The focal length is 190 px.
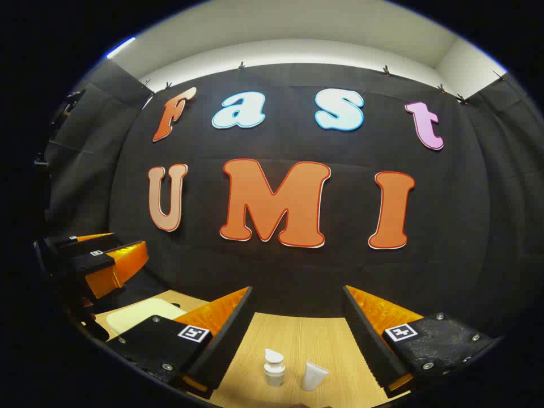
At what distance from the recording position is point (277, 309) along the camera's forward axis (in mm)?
599

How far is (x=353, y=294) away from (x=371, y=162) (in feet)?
1.863

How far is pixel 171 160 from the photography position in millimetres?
690

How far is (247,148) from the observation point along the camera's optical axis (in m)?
0.623

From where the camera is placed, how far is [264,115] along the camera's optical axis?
2.051ft

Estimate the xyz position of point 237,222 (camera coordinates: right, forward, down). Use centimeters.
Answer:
(-12.0, 60.9, 7.2)

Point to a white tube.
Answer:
(315, 376)

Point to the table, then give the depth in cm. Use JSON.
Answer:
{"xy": [298, 334], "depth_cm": 48.0}

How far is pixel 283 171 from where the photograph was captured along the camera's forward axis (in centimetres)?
59.1

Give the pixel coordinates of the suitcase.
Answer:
(143,312)

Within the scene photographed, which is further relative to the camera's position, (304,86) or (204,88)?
(204,88)

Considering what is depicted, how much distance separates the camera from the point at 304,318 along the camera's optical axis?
1.937 feet

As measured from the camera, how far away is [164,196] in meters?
0.683

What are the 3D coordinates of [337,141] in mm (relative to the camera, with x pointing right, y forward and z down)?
(221, 568, -247)

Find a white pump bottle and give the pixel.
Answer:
[274, 369]

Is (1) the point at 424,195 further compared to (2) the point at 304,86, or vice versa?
(2) the point at 304,86

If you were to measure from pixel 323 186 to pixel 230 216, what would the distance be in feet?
1.084

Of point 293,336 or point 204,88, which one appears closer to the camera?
point 293,336

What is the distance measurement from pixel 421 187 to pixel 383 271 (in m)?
0.386

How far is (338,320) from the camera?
1.821 ft

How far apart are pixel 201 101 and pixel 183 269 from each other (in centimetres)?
86.4
